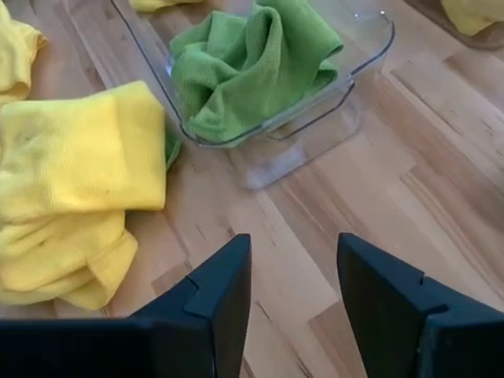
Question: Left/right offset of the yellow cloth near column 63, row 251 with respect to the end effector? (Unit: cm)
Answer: Something like 18 cm to the left.

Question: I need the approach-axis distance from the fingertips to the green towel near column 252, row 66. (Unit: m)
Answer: That'd be 0.21 m.

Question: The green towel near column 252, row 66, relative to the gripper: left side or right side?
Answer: Going by the photo, left.

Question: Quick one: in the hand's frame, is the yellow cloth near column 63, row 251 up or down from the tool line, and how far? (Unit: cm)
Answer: Go 9 cm down.

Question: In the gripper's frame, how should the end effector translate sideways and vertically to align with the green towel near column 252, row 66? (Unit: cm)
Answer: You'd move 2 cm to the left and 5 cm up.

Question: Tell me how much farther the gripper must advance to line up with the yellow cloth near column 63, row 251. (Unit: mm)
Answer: 153 mm or so.

